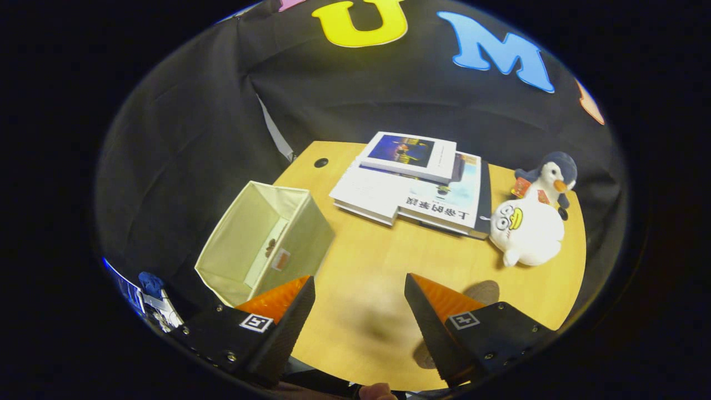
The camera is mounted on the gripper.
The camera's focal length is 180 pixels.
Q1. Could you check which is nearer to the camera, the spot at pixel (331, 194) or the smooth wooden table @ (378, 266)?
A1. That would be the smooth wooden table @ (378, 266).

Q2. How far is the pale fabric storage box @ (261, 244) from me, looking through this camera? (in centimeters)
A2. 43.5 cm.

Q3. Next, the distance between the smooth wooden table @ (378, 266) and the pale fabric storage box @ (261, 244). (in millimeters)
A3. That's roughly 319 mm.

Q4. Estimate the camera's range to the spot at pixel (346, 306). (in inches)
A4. It's roughly 12.3 in from the lens.

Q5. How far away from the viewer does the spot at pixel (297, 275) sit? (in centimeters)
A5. It's about 29.7 cm away.

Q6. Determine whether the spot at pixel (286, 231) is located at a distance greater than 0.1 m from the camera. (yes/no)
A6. Yes

